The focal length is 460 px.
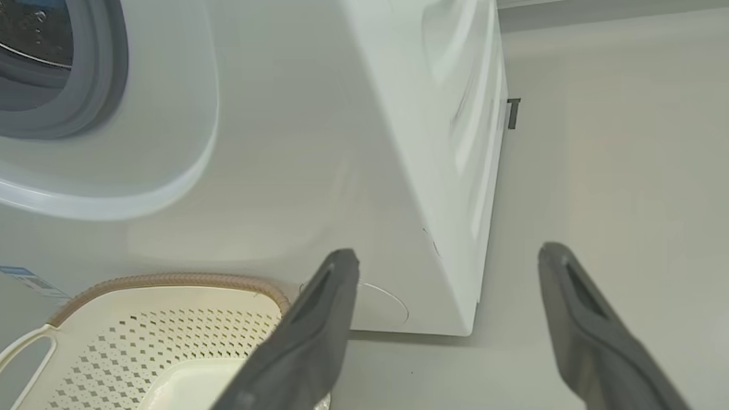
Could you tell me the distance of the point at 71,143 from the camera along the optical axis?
15.57 inches

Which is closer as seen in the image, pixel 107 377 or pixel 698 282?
pixel 698 282

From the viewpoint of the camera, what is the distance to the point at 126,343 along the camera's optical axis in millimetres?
551

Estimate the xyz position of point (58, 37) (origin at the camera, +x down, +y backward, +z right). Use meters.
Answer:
(-0.153, -0.455, -0.275)

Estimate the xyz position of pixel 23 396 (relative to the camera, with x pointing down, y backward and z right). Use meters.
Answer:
(0.180, -0.474, -0.317)

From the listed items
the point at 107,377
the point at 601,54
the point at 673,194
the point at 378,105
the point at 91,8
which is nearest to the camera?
the point at 378,105

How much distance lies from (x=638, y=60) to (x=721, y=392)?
0.537m

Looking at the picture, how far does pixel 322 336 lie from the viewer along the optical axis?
8.2 centimetres

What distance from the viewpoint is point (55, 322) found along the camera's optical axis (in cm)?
50.5

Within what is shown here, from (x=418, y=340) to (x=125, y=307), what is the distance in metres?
0.311

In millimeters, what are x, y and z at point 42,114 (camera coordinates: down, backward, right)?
(-68, -374, -235)

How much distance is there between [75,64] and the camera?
1.063 feet

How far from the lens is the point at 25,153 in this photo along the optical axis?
0.419 meters

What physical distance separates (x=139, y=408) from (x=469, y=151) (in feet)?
1.549

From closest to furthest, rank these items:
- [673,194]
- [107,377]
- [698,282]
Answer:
[698,282], [673,194], [107,377]

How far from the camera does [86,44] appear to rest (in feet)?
1.008

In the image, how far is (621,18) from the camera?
755 mm

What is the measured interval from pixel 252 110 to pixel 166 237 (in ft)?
0.661

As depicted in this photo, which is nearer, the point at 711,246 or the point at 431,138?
the point at 431,138

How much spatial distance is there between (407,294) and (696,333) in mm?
279

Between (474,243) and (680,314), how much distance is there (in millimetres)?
216

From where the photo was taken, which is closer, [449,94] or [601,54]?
[449,94]

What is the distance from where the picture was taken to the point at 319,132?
0.278m
